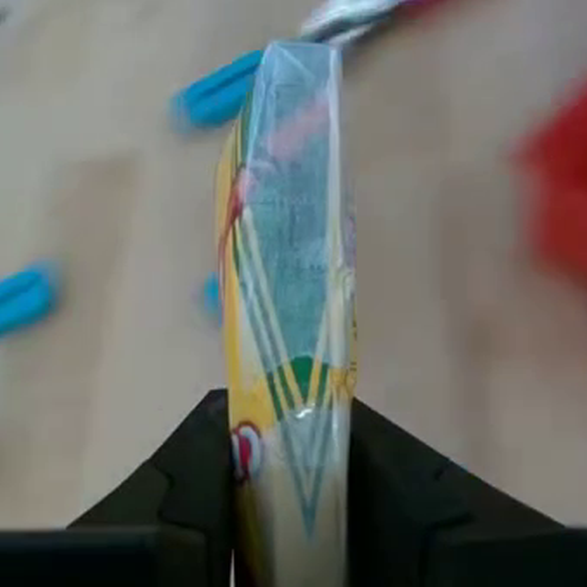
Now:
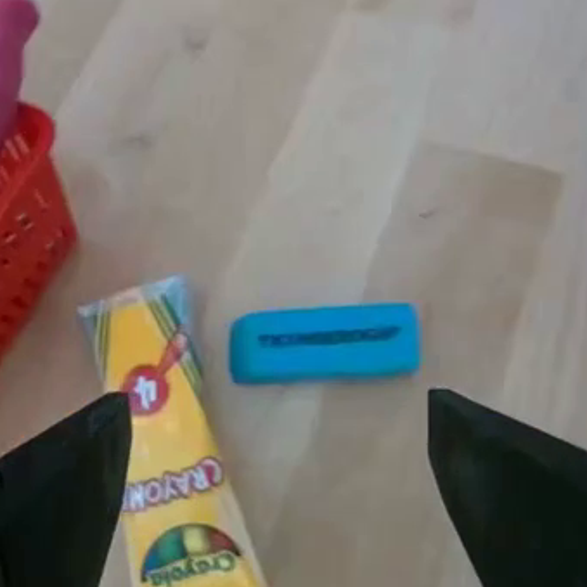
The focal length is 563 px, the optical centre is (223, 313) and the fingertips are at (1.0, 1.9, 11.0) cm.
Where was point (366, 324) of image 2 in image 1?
[19, 284]
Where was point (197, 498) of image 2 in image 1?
out of view
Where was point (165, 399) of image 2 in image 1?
out of view
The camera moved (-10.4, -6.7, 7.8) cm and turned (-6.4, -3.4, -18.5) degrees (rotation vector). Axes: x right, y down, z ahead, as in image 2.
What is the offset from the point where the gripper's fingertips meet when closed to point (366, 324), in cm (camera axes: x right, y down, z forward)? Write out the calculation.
Match in image 1: (19, 284)
Lens distortion: small
Corrected for the turn = (19, 284) rotated by (6.4, 3.4, 18.5) degrees = (82, 164)
Disparity in x = 82 - 366 = -284 px
Pixels from centre = 82 - 223 = -141 px
Depth = (focal length × move right - pixels from centre × move ahead) / disparity = (563 × (-10.4) - (-141) × 7.8) / (-284) = (-5855.2 - (-1099.8)) / (-284) = -4755.4 / (-284) = 16.7 cm
Right of the camera = (x - centre x) × depth / focal length = (366 - 223) × 16.7 / 563 = 4.2 cm
Down from the camera = (y - centre y) × depth / focal length = (324 - 313) × 16.7 / 563 = 0.3 cm
Offset = (right, down, depth) - fingertips = (4.2, 0.3, 16.7) - (1.0, 1.9, 11.0) = (3.2, -1.6, 5.7) cm
Is that point where the fingertips would close? no
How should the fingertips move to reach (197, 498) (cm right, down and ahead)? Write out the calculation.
Match in image 1: out of view, so can't triangulate
Estimated depth ≈ 14.8 cm
Right of the camera = (x - centre x) × depth / focal length = (197 - 223) × 14.8 / 563 = -0.7 cm
Down from the camera = (y - centre y) × depth / focal length = (498 - 313) × 14.8 / 563 = 4.9 cm
Offset = (right, down, depth) - fingertips = (-0.7, 4.9, 14.8) - (1.0, 1.9, 11.0) = (-1.7, 3.0, 3.8) cm
Is that point where the fingertips would close? no
